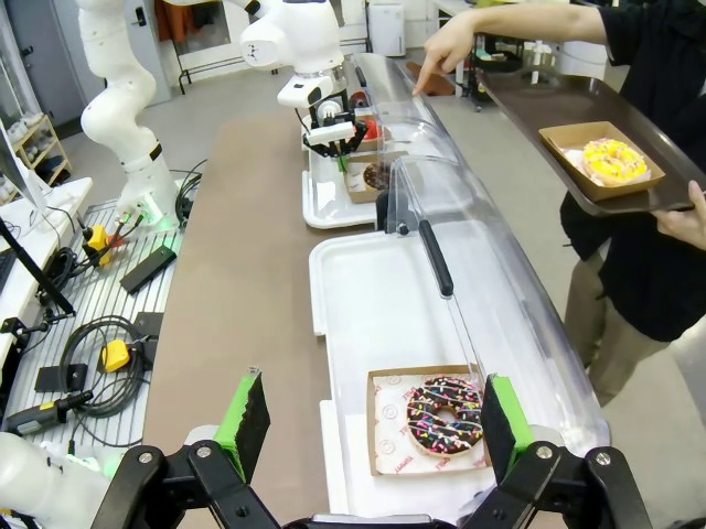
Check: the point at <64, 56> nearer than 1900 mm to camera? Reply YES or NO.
NO.

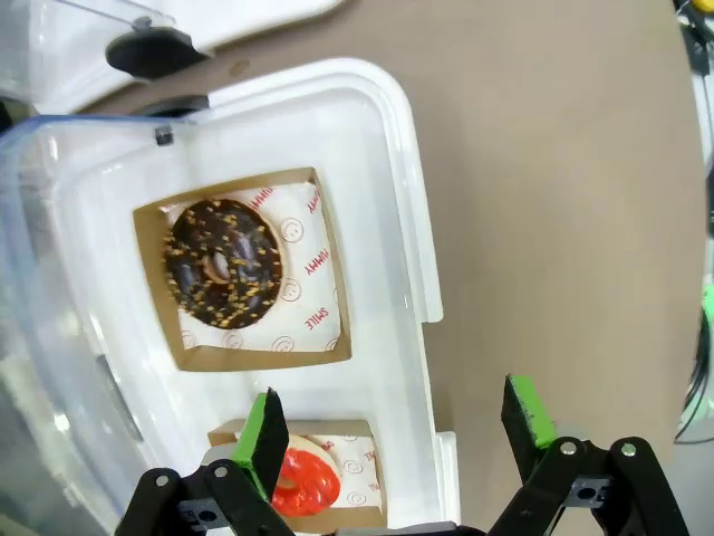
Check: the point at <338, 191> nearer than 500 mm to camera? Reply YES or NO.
YES.

